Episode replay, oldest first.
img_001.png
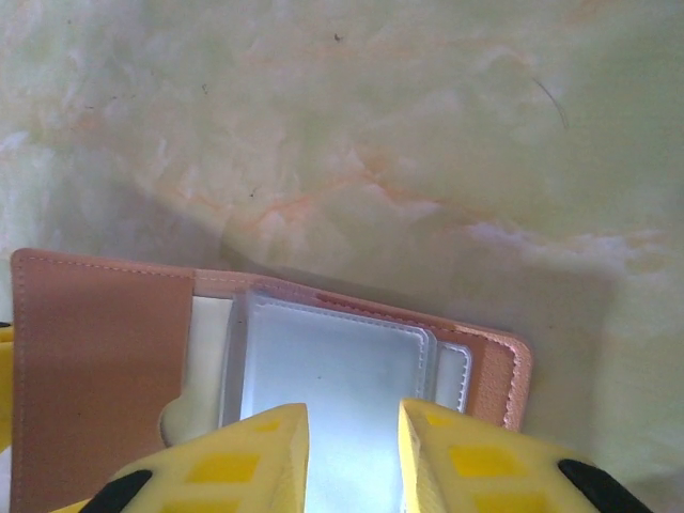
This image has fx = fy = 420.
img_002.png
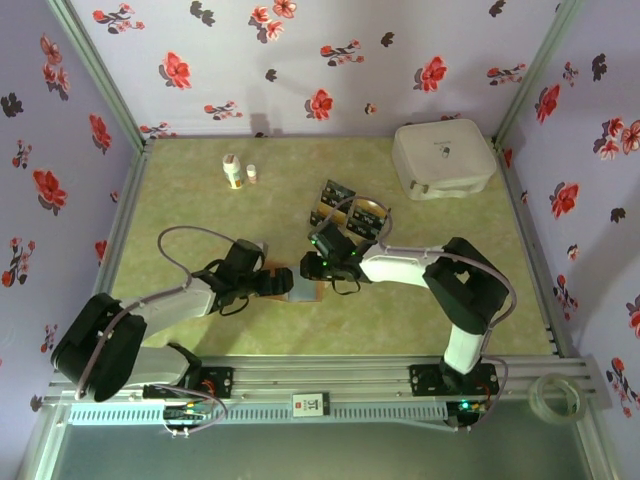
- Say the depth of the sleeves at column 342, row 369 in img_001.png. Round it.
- roughly 11 cm
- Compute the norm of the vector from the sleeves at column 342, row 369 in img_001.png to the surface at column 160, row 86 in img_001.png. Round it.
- roughly 12 cm
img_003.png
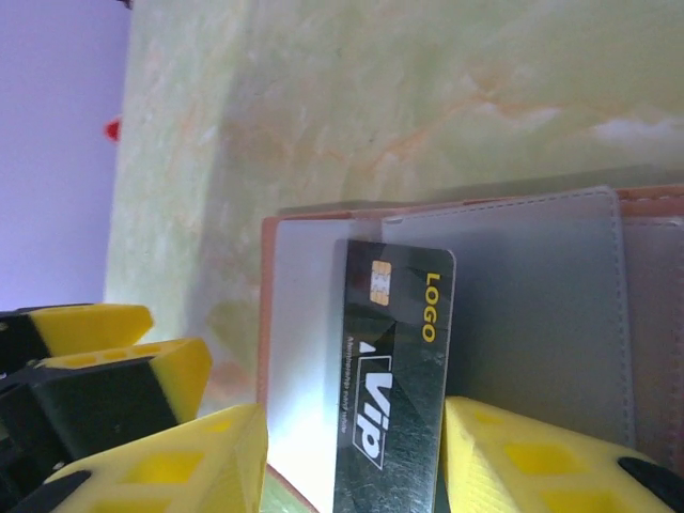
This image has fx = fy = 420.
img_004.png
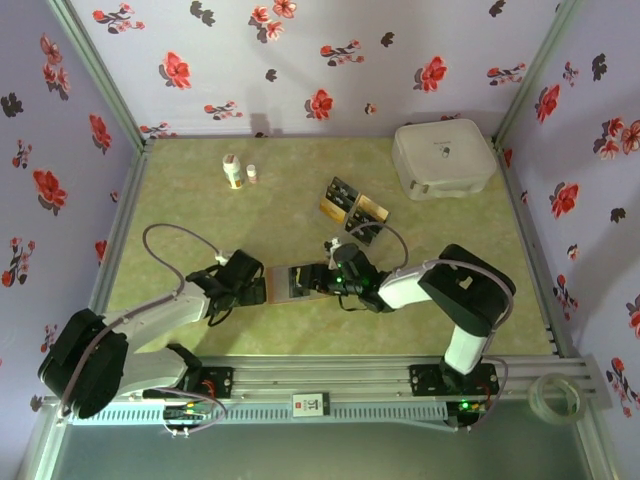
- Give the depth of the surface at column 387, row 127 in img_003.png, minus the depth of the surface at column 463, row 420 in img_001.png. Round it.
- 6 cm
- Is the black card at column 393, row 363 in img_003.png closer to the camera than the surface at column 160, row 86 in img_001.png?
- yes
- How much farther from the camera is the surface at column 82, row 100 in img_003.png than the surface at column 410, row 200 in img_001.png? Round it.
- 42 cm
